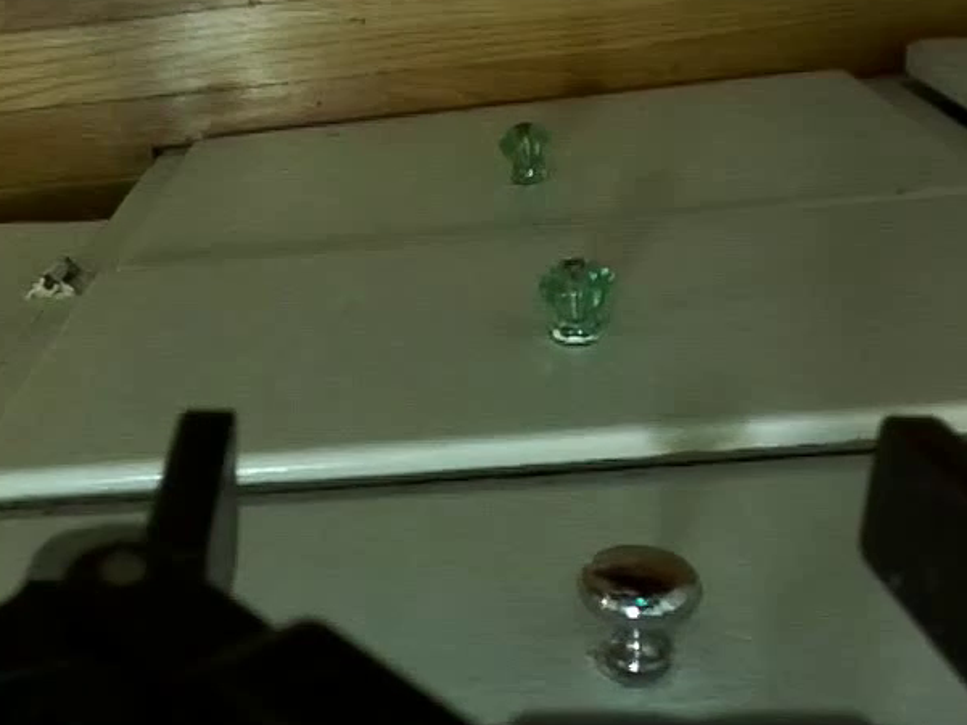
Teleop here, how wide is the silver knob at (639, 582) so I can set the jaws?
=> about 2.5 centimeters
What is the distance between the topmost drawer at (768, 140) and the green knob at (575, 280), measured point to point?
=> about 28.0 centimeters
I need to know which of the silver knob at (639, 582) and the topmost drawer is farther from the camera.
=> the topmost drawer
